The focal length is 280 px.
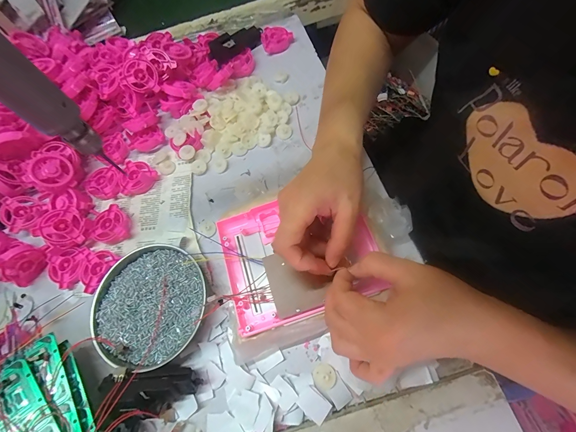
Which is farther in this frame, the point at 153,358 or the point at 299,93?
the point at 299,93

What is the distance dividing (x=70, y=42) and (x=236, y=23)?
0.886 ft

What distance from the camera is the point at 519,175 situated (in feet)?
0.72

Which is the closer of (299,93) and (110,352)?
(110,352)

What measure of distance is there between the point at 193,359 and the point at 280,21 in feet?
1.83

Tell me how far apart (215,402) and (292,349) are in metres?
0.10

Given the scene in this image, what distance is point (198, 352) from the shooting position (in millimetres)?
316

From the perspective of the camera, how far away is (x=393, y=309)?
0.20m

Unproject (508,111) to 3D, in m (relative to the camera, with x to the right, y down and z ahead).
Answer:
(0.164, -0.078, 0.210)

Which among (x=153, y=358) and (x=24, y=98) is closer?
(x=24, y=98)

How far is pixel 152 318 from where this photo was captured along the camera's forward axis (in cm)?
32.4

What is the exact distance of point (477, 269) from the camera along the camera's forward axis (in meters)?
0.36

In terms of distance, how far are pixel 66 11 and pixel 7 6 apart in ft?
0.27

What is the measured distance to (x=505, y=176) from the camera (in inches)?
9.09

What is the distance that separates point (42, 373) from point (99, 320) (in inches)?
2.44

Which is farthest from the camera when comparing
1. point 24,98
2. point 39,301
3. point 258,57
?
point 258,57

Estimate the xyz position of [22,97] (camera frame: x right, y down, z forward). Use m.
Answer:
(-0.181, -0.080, 0.191)

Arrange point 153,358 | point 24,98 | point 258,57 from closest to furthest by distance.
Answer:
point 24,98
point 153,358
point 258,57

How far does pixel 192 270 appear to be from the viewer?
1.108 feet

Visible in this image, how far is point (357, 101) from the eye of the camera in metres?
0.30

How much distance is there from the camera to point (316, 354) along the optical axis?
0.992 feet

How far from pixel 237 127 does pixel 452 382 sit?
0.40 meters

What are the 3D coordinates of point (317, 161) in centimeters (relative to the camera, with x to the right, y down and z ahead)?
(2.8, -5.2, 26.5)
